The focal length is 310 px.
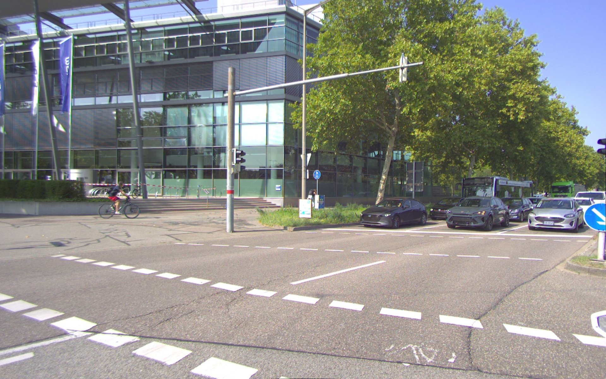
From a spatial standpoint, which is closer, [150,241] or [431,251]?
[431,251]

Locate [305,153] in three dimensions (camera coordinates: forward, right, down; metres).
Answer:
(15.19, -0.01, -1.80)

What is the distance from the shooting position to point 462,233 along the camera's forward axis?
39.4ft

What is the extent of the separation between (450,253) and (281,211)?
963 cm

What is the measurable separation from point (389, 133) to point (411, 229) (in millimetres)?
9071

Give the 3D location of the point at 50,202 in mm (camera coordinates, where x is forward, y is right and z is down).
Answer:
(16648, -13677, 580)

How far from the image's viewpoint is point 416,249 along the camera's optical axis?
28.3 feet

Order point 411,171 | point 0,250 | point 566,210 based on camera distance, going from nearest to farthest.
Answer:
point 566,210
point 0,250
point 411,171

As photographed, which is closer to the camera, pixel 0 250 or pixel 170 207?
pixel 0 250

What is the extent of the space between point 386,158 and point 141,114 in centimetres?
2637

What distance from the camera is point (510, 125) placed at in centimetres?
2809

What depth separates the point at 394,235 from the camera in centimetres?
1143

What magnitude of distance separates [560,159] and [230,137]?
42.9 metres

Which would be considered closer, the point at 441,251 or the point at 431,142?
the point at 441,251

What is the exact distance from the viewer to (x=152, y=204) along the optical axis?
2067 cm

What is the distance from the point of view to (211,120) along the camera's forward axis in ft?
93.8

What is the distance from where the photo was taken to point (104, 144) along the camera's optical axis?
31.0m

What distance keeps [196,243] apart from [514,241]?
10.2 m

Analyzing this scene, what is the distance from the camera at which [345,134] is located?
24393mm

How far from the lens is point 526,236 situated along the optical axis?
11.2 metres

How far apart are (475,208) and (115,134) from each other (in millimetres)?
31767

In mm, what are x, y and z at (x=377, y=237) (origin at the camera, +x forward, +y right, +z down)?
(10967, 2545, 1529)

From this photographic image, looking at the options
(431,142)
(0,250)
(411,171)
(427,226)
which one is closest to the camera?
(0,250)
